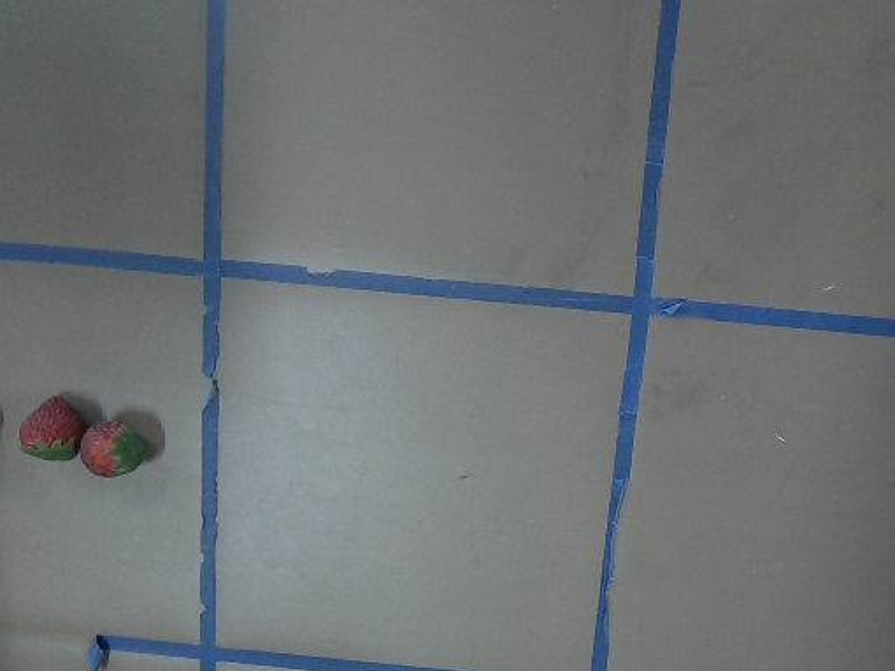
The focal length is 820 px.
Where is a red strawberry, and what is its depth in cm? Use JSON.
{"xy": [53, 431], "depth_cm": 45.9}
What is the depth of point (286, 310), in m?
0.467
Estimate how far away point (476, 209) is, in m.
0.453
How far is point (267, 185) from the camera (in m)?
0.454
